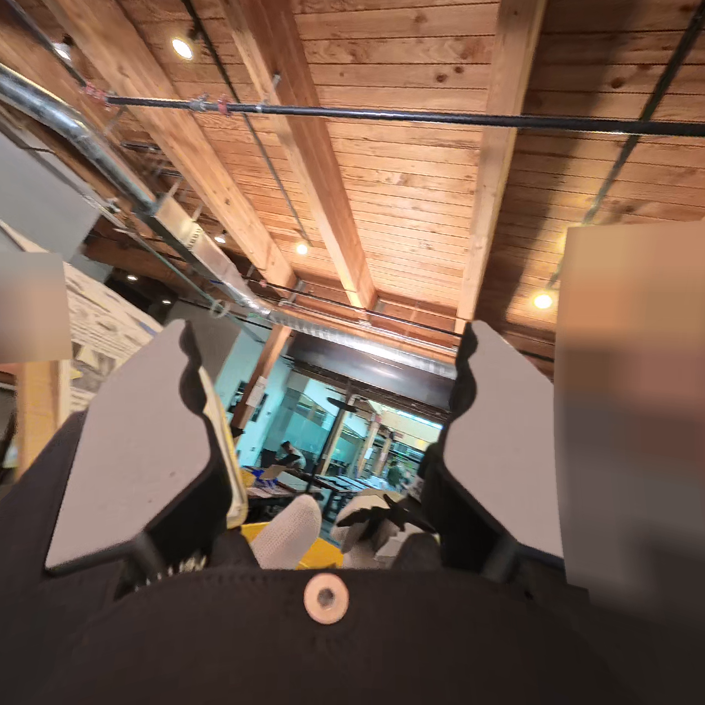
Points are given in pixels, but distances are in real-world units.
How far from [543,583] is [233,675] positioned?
0.147ft

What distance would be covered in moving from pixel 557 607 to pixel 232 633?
1.77 inches

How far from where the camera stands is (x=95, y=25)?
6.919 ft

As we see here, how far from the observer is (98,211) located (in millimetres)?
4262

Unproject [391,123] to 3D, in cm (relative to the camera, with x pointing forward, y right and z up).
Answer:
(237.1, 24.7, 150.0)

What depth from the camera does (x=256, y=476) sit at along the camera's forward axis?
401.3 cm

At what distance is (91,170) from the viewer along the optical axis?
3885 millimetres

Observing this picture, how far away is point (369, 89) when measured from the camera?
2.20 metres

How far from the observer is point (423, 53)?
1922mm

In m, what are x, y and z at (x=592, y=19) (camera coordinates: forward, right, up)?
(1.593, 1.014, 1.419)

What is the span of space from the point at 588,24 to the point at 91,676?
7.815ft

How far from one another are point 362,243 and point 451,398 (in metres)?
3.91

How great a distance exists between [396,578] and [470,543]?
21mm

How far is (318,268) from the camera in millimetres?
4830

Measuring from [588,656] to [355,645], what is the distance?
0.03 m

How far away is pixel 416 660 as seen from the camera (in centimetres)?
4.5

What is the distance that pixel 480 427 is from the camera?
3.24 inches

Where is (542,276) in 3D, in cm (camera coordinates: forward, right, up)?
(331.1, 166.2, 67.4)
